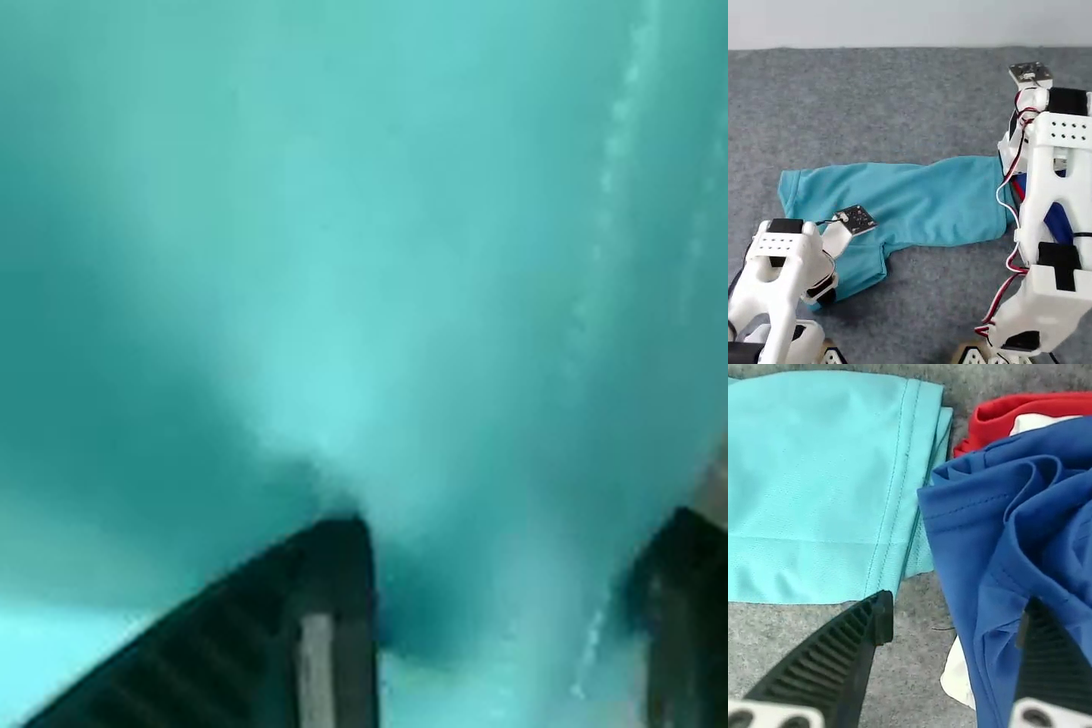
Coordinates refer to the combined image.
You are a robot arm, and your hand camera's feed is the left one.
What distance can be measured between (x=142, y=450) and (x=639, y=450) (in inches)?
1.56

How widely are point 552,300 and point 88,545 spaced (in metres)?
0.041

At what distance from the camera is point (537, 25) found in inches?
4.20

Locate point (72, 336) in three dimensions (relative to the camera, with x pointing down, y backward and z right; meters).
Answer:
(-0.002, -0.114, -0.022)

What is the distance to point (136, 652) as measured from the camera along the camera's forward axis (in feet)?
0.367

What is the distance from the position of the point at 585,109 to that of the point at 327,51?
0.064 feet

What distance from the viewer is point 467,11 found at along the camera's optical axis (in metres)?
0.106

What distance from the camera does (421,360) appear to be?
11.6 cm

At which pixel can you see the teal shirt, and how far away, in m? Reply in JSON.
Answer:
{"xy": [68, 18], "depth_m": 0.103}

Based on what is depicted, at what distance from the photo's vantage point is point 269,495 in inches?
4.80

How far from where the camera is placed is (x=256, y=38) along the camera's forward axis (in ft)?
0.343

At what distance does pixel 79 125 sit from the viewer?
106 millimetres

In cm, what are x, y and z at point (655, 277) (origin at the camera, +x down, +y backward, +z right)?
(-0.7, -11.7, 2.3)

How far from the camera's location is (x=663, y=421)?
0.122m
